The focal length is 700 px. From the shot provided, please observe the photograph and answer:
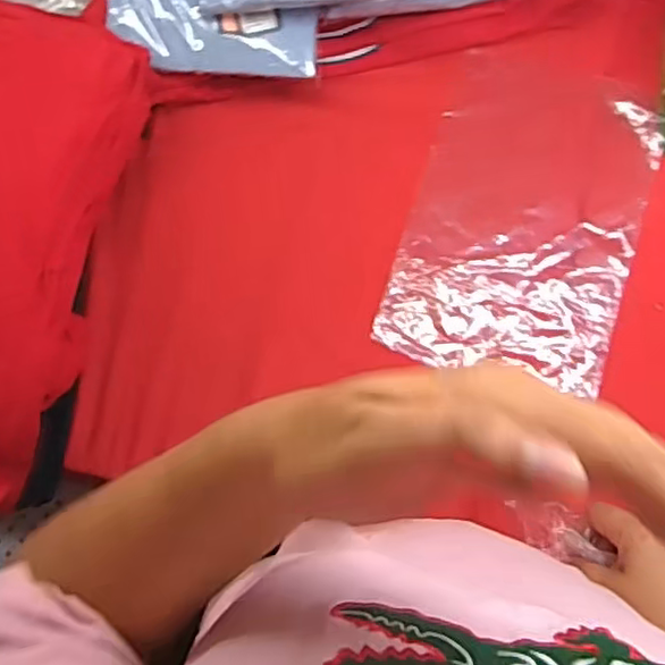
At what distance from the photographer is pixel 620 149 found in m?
0.737

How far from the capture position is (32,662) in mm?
301

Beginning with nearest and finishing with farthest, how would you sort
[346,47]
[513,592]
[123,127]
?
[513,592], [123,127], [346,47]

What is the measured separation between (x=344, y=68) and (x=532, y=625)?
0.606m

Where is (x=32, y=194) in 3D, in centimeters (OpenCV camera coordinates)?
(-27.3, -12.5, 62.6)

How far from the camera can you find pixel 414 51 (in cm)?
76.2

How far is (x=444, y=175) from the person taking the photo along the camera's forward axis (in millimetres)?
743

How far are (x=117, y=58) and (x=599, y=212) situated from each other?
504 mm

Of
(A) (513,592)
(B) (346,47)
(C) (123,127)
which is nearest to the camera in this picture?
(A) (513,592)

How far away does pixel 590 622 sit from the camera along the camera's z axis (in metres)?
0.340

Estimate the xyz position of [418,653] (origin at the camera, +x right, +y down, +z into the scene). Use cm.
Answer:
(3.6, 13.4, 29.0)

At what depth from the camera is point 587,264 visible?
0.716 metres

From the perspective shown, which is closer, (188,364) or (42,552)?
(42,552)

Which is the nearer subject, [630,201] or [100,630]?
[100,630]

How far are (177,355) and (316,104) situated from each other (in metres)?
0.306

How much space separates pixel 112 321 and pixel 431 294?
32.8cm

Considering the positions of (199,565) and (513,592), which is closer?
(199,565)

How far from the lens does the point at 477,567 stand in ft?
1.312

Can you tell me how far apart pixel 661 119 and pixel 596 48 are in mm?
103

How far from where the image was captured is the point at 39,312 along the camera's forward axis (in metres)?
0.618

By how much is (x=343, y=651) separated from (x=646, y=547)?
0.976 feet

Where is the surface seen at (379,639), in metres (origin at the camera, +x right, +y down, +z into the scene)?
(0.020, 0.130, 0.294)

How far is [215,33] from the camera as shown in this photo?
0.698 metres
